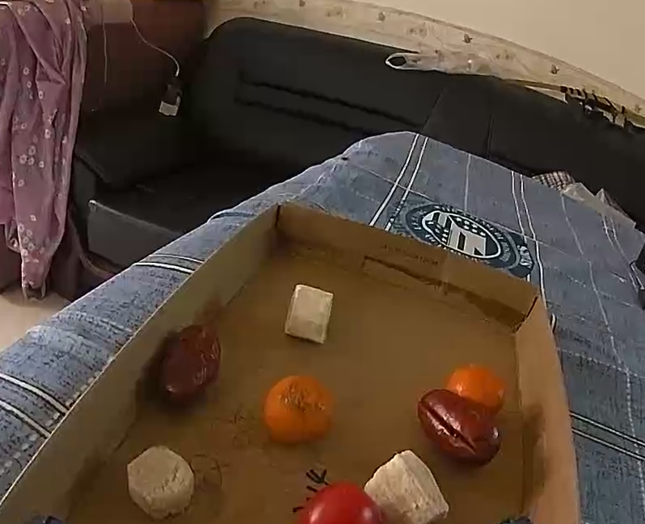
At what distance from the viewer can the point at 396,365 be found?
28.4 centimetres

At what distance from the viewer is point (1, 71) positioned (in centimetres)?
104.6

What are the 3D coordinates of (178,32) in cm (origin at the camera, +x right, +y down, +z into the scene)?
(-48.5, -85.0, 160.9)

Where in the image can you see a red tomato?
[338,523]

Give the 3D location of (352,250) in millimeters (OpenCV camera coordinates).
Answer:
(22, -9, 362)

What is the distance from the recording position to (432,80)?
1.386m

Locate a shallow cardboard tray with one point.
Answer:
(556, 446)

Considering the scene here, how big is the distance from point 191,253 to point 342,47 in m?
1.340

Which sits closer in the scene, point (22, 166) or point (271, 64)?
point (22, 166)

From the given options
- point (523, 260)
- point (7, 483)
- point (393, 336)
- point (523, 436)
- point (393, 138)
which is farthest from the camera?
point (393, 138)

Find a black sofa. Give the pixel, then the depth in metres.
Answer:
[326,99], 1.487 metres

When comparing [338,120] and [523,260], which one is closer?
[523,260]

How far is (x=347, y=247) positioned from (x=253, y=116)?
51.01 inches

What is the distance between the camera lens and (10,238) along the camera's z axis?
1293mm

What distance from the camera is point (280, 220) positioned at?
365 millimetres

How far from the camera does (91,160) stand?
122.7 cm

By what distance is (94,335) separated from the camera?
24.5 cm

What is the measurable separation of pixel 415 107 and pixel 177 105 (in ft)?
2.499

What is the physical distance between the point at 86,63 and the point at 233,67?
0.488 metres

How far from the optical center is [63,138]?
119.6 centimetres
